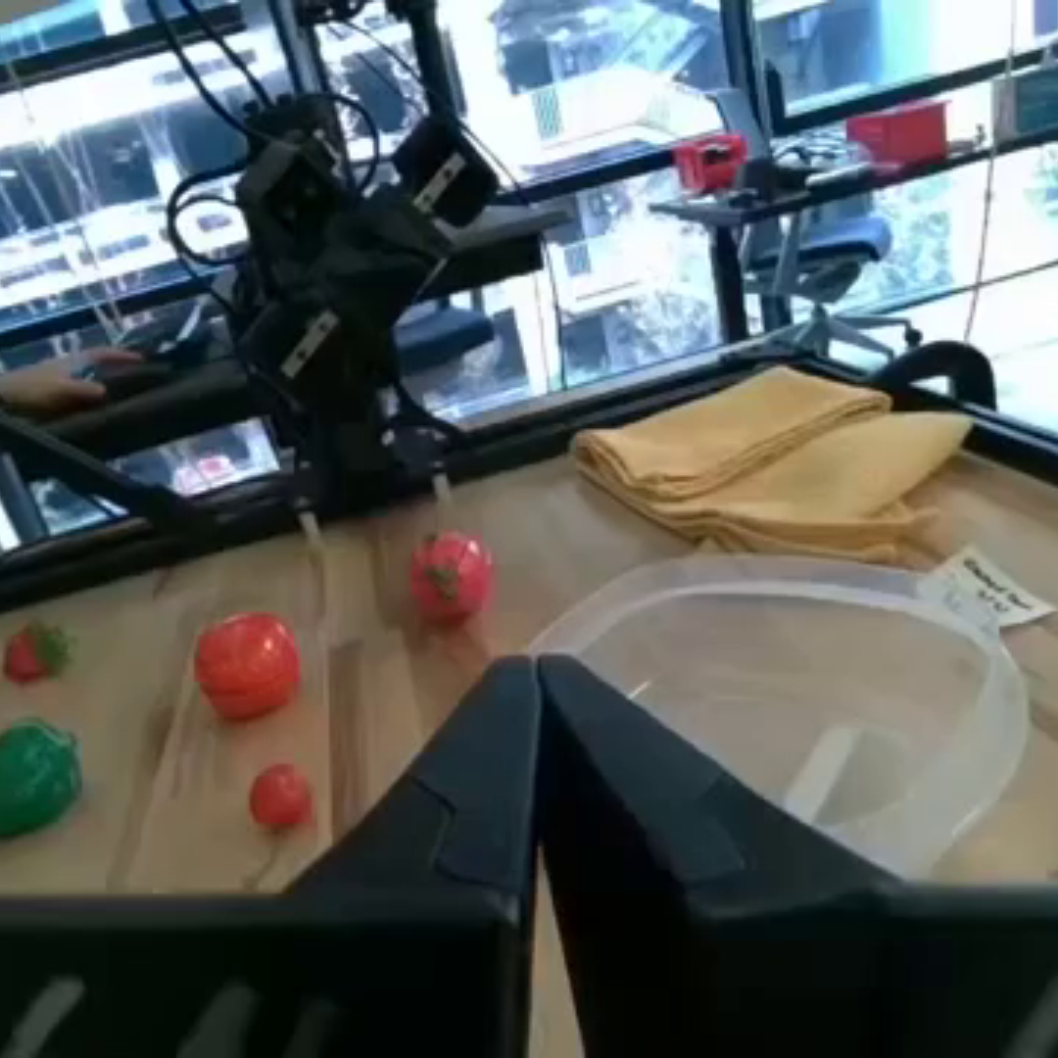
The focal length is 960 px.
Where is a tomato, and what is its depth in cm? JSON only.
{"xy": [451, 562], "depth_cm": 52.7}
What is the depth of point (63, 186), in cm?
333.3
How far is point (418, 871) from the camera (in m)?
0.06
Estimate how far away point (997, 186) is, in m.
3.49
